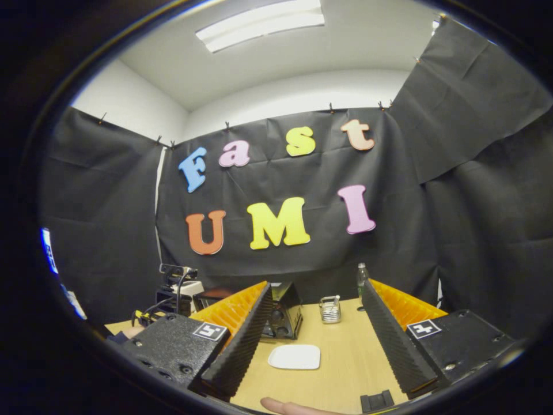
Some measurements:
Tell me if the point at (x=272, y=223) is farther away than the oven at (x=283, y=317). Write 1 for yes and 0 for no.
1
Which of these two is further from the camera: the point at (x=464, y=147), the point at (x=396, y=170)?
the point at (x=396, y=170)
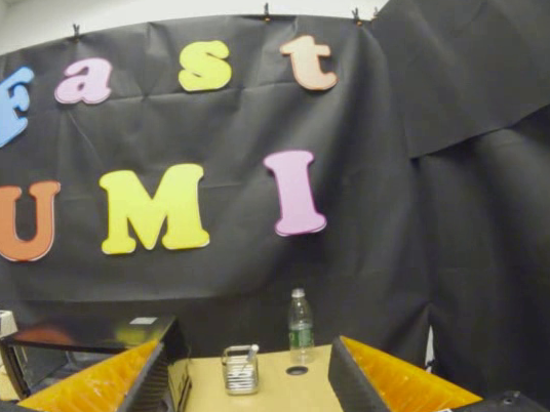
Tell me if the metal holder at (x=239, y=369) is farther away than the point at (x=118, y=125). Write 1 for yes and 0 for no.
0
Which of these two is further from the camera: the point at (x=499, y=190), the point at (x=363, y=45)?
the point at (x=363, y=45)
